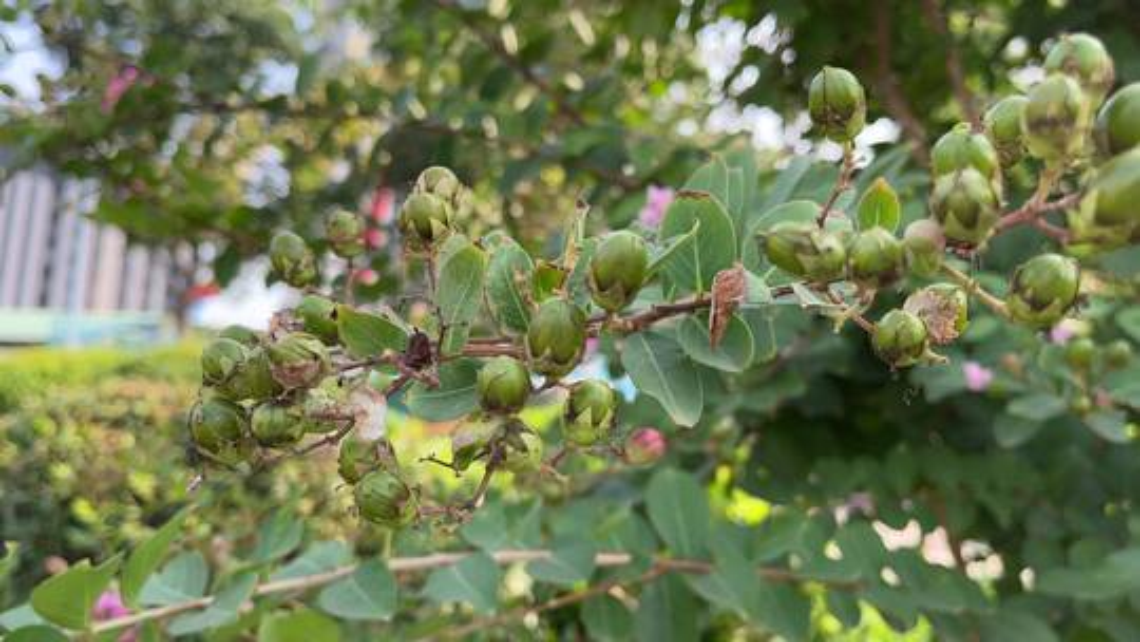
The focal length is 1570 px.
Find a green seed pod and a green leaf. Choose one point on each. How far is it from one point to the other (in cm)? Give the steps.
Green seed pod: at (805, 252), depth ≈ 24.8 cm
Green leaf: at (459, 290), depth ≈ 26.4 cm
Gap in the image plane ≈ 5.6 cm
Depth gap = 26.4 - 24.8 = 1.6 cm
Straight-line distance = sqrt(gap in the image plane^2 + depth gap^2) = sqrt(5.6^2 + 1.6^2) = 5.8 cm
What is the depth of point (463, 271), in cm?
26.3
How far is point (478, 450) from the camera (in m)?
0.267
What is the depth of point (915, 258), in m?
0.241
